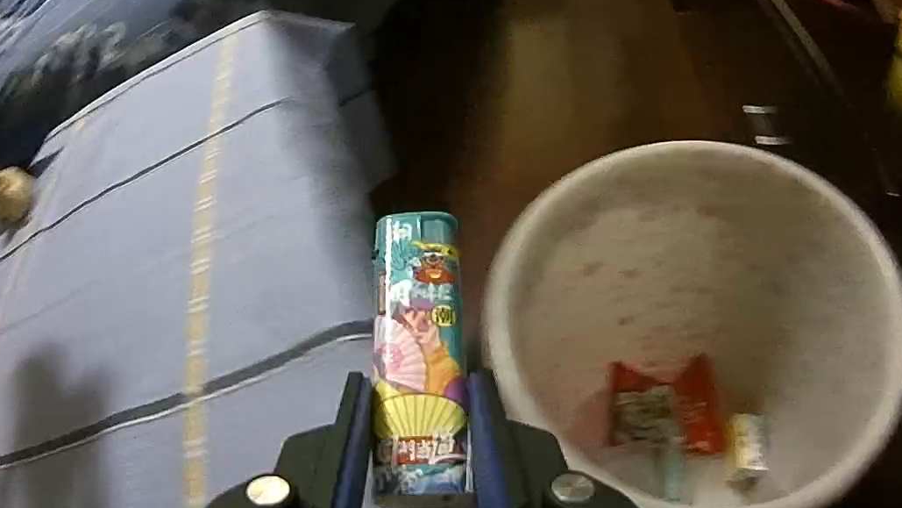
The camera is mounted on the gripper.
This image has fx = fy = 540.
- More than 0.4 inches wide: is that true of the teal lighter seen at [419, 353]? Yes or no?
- Yes.
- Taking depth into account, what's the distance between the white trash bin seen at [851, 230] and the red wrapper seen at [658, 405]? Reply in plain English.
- My estimate is 9.3 inches.
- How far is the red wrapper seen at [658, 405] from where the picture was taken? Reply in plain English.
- Looks like 16.2 inches.
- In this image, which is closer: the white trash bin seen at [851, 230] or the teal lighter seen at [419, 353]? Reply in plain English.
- Pretty sure it's the teal lighter.
